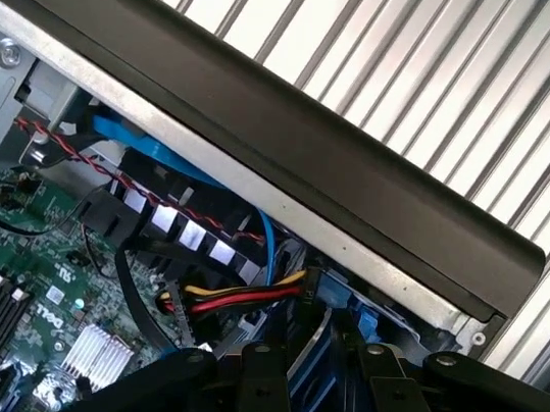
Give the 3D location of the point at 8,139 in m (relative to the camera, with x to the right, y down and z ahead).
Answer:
(-0.166, -0.042, 0.250)

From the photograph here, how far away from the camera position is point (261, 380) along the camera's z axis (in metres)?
0.090

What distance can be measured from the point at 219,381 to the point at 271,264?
0.123m

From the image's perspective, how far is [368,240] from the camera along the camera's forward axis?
156mm

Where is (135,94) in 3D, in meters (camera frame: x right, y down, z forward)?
(-0.057, -0.046, 0.165)

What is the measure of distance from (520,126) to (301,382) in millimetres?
260

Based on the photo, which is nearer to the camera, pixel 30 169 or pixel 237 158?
pixel 237 158

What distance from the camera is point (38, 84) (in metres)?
0.244

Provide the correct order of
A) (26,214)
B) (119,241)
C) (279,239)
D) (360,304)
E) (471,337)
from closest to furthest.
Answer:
(471,337) → (360,304) → (279,239) → (119,241) → (26,214)

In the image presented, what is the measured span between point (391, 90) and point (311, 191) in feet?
0.673

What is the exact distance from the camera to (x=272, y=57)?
33.4cm

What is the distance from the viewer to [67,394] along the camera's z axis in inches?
13.15

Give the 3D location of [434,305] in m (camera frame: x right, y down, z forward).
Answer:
(0.062, 0.039, 0.154)

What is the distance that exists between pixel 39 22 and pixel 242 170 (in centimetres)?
10.7

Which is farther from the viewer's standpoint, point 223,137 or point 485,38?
point 485,38

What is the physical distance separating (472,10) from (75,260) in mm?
375

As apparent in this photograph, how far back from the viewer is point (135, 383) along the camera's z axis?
8.9 centimetres

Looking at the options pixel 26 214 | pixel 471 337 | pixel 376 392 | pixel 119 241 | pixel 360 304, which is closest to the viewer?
pixel 376 392

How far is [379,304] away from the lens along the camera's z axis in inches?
6.80

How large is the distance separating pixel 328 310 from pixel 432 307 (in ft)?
0.141

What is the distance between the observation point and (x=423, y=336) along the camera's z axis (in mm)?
169

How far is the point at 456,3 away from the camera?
0.315 meters

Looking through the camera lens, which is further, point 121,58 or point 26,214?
point 26,214
